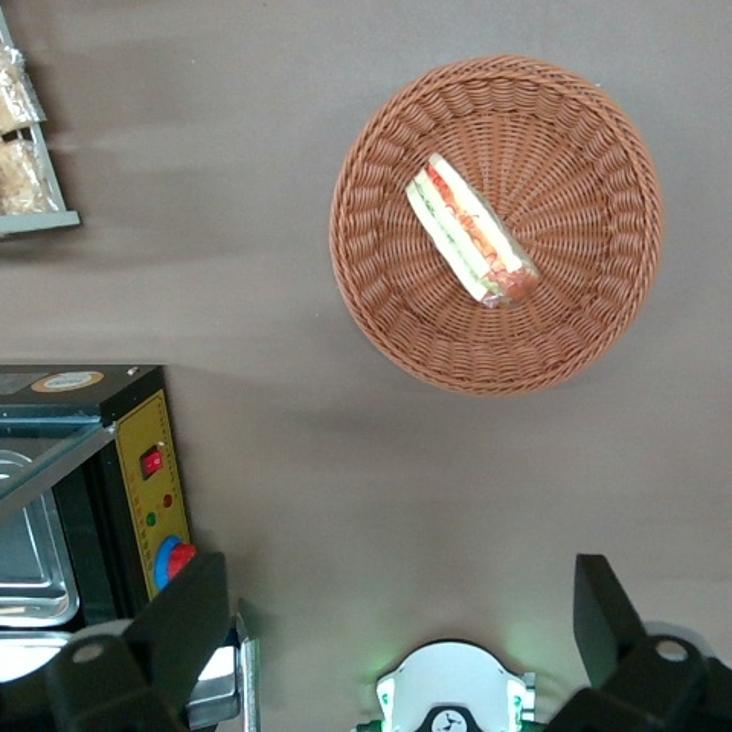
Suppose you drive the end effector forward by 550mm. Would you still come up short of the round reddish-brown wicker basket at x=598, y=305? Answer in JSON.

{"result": false}

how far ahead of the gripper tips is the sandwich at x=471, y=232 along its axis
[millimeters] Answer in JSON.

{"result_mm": 338}

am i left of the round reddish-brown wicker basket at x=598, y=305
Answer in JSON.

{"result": true}

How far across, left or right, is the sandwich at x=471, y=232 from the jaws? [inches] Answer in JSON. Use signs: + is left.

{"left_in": -1.3}

